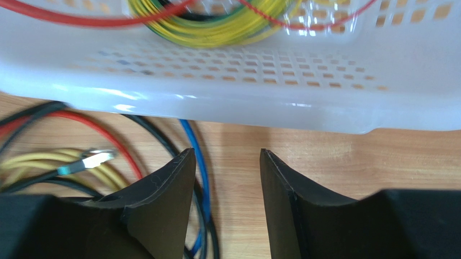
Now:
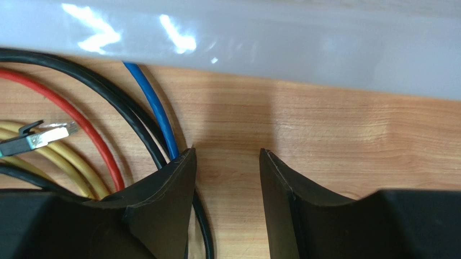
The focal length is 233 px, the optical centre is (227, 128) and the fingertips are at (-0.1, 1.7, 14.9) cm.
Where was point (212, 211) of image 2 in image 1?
[218, 216]
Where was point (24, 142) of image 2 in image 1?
[81, 163]
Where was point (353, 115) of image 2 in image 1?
[323, 138]
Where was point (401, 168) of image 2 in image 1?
[367, 179]
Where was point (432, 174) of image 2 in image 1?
[393, 183]
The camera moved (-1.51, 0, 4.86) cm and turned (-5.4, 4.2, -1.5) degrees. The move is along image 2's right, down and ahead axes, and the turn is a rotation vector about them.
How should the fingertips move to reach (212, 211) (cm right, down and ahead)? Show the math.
In image 1: (218, 216)
Lens distortion: small
Without the rotation = (218, 216) rotated by (5.4, -4.2, 1.5) degrees = (199, 192)
Disparity in y = 192 − 211 = -19 px
Pixels from centre = 192 − 128 = 64 px
Depth = (focal length × move down − pixels from centre × move ahead) / disparity = (233 × 0 − 64 × 4.86) / (-19) = (0 − 311.04) / (-19) = -311.04 / (-19) = 16.4 cm
Right of the camera = (x − centre x) × depth / focal length = (212 − 227) × 16.4 / 233 = -1.1 cm
Down from the camera = (y − centre y) × depth / focal length = (211 − 128) × 16.4 / 233 = 5.8 cm
From the fingertips = (right, down, depth) − fingertips = (-1.1, 5.8, 16.4) − (-0.1, 1.7, 14.9) = (-1.0, 4.1, 1.5) cm
Between the fingers? no
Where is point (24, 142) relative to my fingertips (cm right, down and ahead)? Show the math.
In image 1: (81, 163)
Lens distortion: small
Without the rotation = (81, 163) rotated by (5.4, -4.2, 1.5) degrees = (57, 138)
Disparity in x = 57 − 24 = 33 px
Pixels from centre = 57 − 227 = -170 px
Depth = (focal length × move right − pixels from centre × move ahead) / disparity = (233 × (-1.51) − (-170) × 4.86) / 33 = (-351.83 − (-826.2)) / 33 = 474.37 / 33 = 14.4 cm
Right of the camera ≈ -12.7 cm
Down from the camera ≈ 0.8 cm
From the fingertips = (right, down, depth) − fingertips = (-12.7, 0.8, 14.4) − (-0.1, 1.7, 14.9) = (-12.6, -0.9, -0.5) cm
Between the fingers? no
